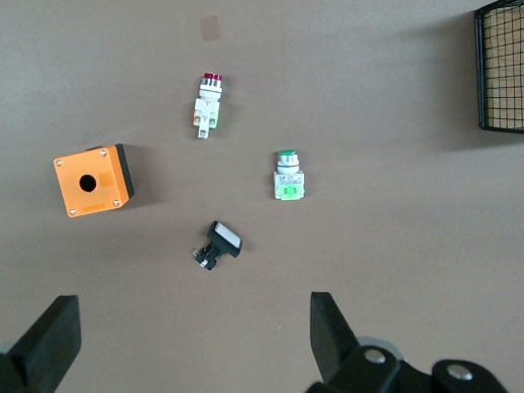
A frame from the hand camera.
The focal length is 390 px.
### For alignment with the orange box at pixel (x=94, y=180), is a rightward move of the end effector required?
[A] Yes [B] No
B

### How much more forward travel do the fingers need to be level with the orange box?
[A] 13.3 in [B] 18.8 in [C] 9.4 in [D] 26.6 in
A

